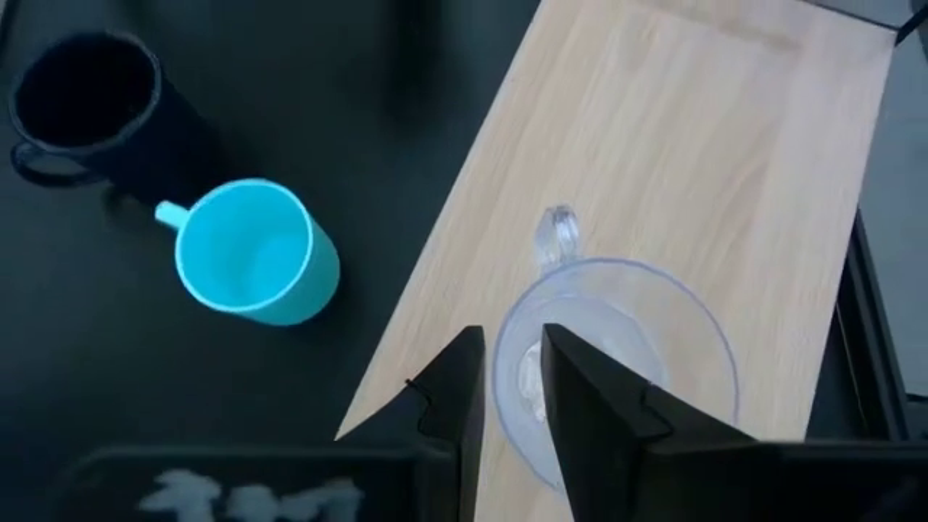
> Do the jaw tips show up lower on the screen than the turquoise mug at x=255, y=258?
yes
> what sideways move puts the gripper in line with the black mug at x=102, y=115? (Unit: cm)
left: 30.3 cm
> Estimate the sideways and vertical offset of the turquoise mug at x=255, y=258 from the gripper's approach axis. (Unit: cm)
left: 17.7 cm, down: 7.0 cm
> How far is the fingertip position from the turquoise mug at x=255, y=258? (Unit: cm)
~31.2 cm
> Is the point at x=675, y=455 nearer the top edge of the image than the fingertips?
no
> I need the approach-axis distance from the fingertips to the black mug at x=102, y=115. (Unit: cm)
~29.2 cm
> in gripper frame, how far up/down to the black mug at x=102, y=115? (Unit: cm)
up: 3.6 cm
